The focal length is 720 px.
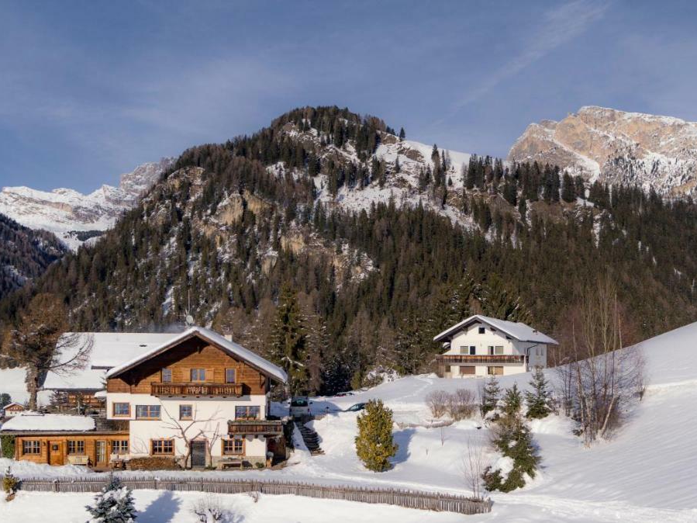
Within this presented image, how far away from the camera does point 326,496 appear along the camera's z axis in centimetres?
3573

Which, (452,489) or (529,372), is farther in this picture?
(529,372)

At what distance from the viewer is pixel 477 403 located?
54.9m

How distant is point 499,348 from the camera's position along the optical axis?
79.4 m

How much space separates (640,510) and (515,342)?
51.3 m

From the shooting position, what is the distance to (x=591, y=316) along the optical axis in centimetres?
4695

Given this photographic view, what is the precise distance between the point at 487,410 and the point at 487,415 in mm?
355

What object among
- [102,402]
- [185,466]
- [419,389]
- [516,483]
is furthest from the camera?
[419,389]

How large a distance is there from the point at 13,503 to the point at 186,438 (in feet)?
35.9

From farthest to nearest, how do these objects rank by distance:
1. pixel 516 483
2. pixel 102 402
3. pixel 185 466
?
pixel 102 402
pixel 185 466
pixel 516 483

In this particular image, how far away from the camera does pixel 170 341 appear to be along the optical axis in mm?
45380

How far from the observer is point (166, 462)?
1757 inches

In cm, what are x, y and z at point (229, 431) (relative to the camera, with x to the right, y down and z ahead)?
(-724, 1042, 4445)

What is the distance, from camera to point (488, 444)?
44.4 meters

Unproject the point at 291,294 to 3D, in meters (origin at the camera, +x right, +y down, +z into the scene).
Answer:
(-6.06, 3.51, 76.78)

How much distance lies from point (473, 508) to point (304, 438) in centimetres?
2040

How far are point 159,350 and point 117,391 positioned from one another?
3.86 meters

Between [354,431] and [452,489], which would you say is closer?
[452,489]

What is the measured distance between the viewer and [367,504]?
1365 inches

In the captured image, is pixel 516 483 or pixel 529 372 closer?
pixel 516 483

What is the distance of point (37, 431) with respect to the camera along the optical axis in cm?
4499

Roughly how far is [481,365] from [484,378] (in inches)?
282

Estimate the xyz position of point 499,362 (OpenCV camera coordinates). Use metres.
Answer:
(16.58, 11.11, 78.73)
